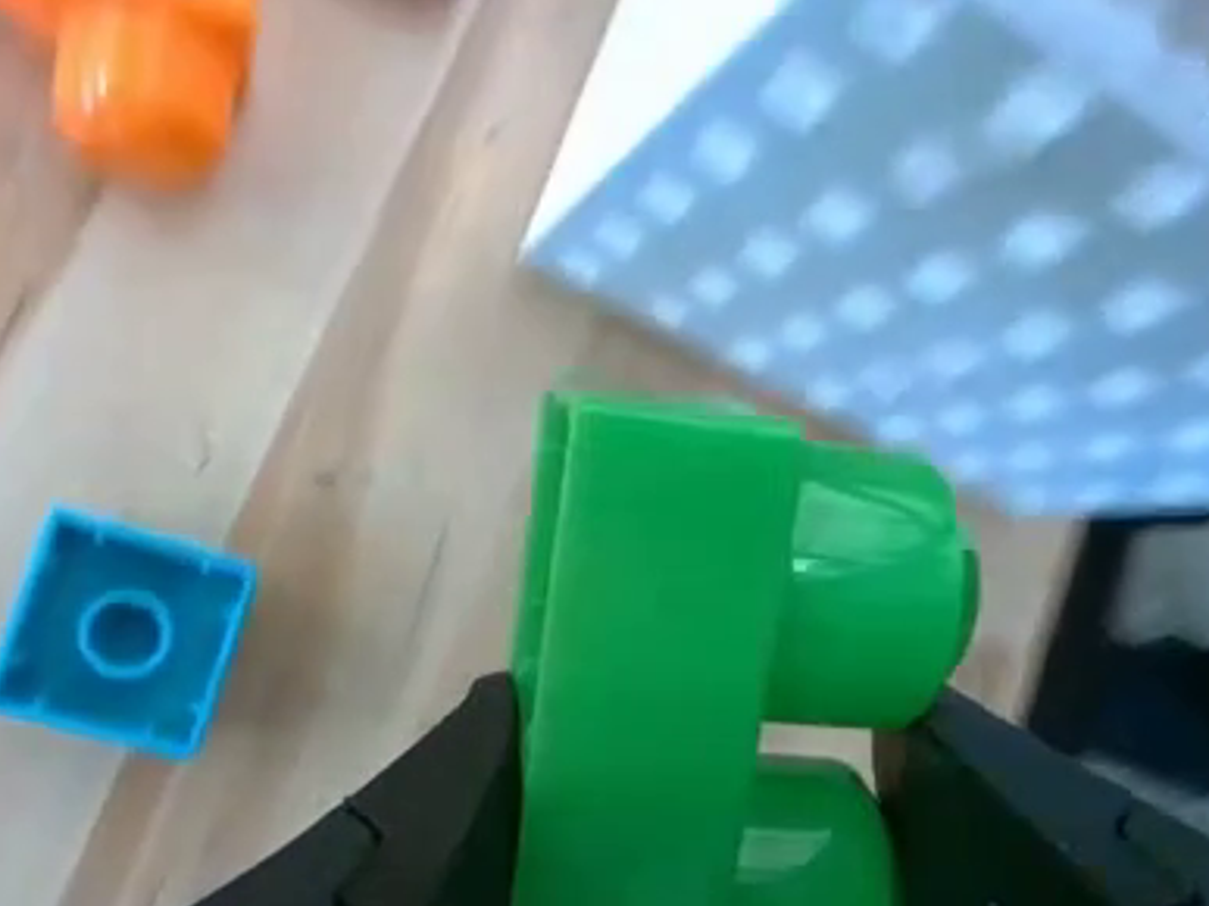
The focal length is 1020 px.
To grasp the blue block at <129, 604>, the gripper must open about 31 mm.
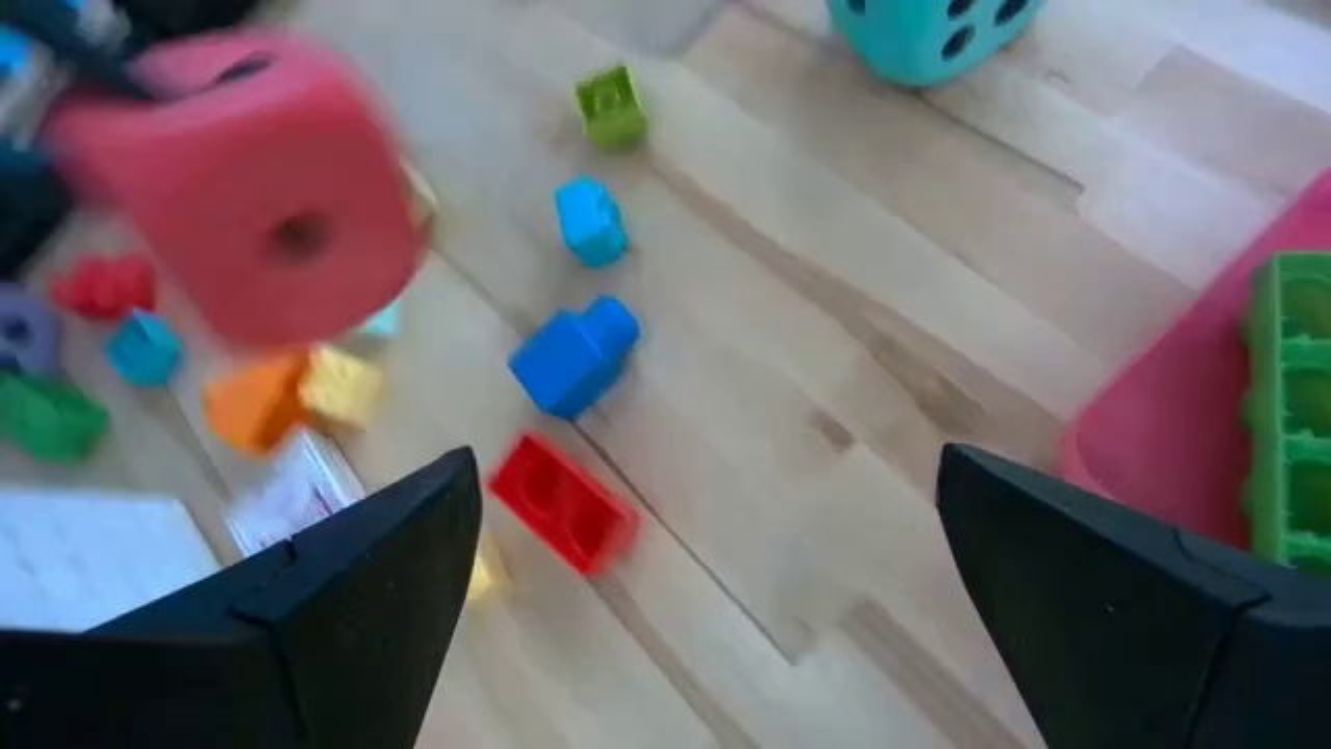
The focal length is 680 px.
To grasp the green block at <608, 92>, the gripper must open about 30 mm.
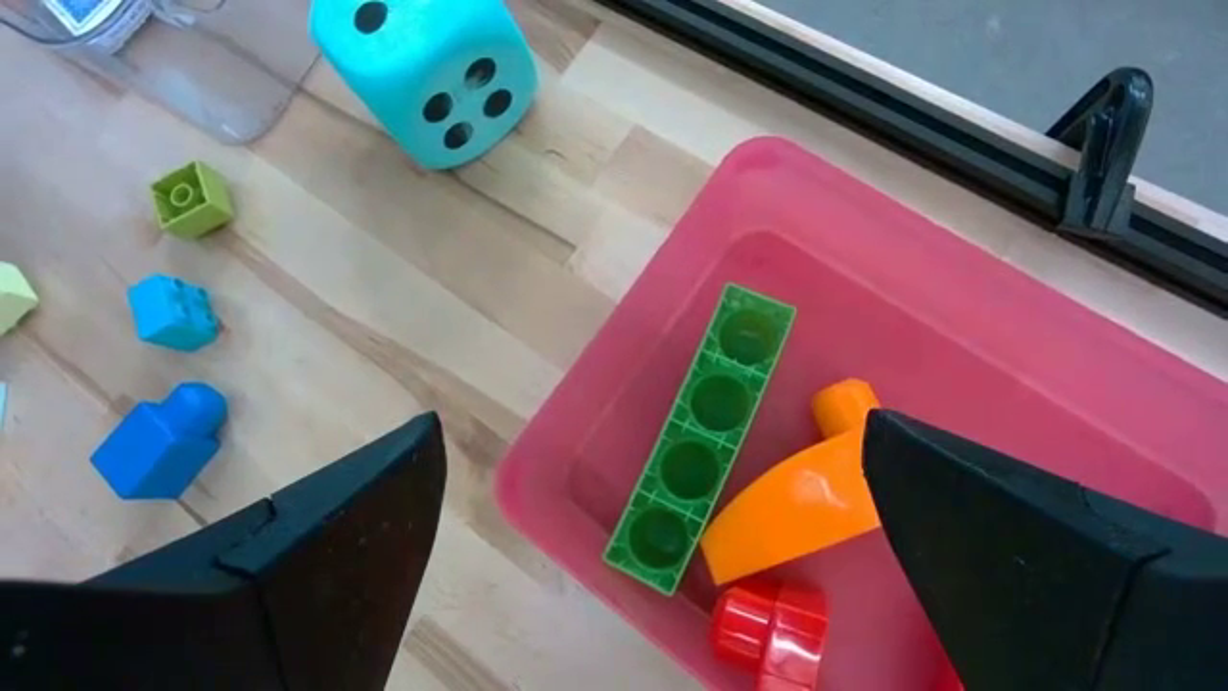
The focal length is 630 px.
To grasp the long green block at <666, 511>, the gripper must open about 31 mm.
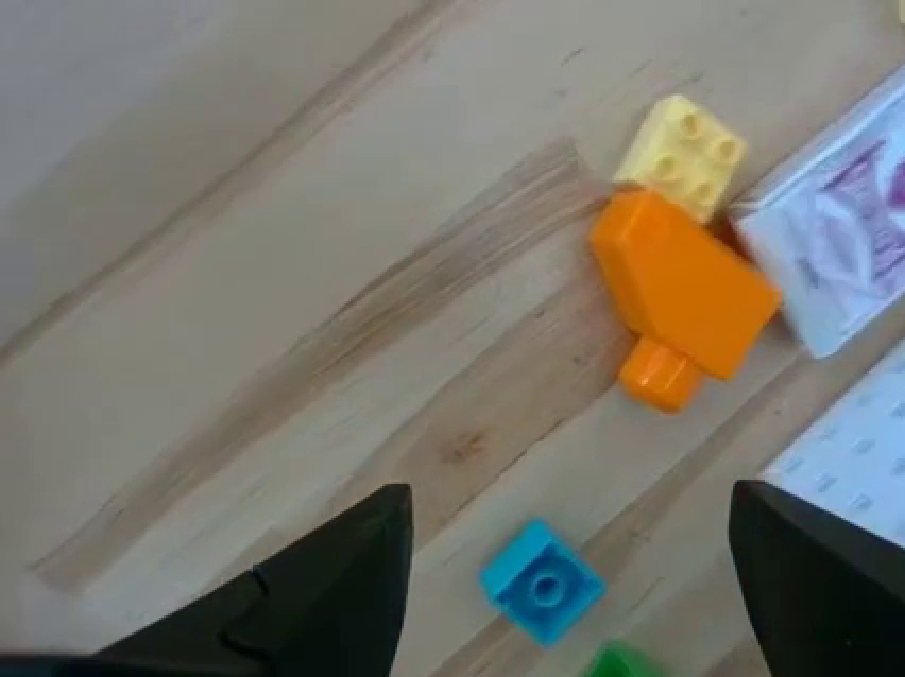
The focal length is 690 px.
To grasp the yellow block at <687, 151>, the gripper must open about 35 mm.
